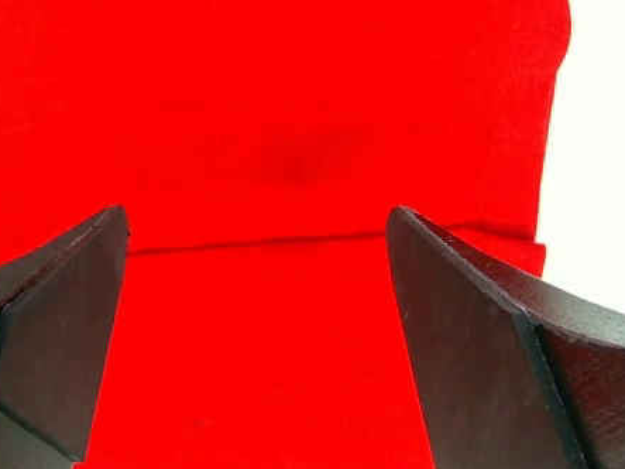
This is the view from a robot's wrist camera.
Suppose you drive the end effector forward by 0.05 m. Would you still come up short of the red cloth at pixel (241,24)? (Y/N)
Y
